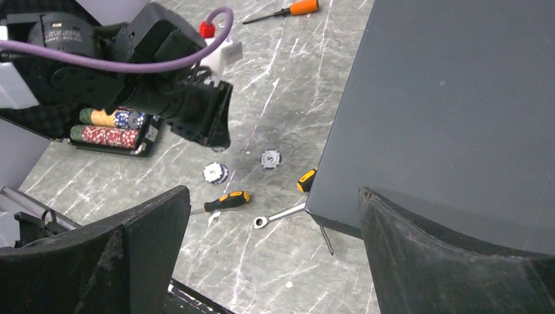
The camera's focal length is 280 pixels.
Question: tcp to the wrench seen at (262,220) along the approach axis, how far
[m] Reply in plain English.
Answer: Counting only the direction the gripper points, the wrench seen at (262,220) is ahead of the jaw tips by 0.145 metres.

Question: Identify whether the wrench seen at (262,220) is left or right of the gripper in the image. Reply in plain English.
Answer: Measured against the claw, the wrench seen at (262,220) lies left.

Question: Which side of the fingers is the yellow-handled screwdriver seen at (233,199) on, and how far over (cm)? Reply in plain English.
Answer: The TCP must translate sideways to align with the yellow-handled screwdriver seen at (233,199), by 7.9 centimetres to the left.

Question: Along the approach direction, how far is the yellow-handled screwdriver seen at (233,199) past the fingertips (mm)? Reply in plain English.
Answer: Along where the gripper points, the separation between its tips and the yellow-handled screwdriver seen at (233,199) is 175 millimetres.

